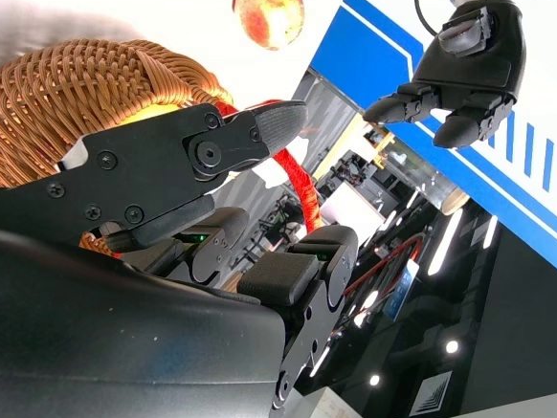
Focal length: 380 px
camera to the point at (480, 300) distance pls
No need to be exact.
Roughly 3.8 metres from the viewpoint.
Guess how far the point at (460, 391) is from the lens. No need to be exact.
3.1 metres.
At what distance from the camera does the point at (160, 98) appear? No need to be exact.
Maybe 0.2 metres.
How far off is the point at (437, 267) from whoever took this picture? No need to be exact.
Estimated at 4.9 metres.
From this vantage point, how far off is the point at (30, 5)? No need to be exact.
Depth: 0.2 metres.
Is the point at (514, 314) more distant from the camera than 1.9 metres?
Yep.
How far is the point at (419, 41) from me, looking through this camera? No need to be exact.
Approximately 1.1 metres.
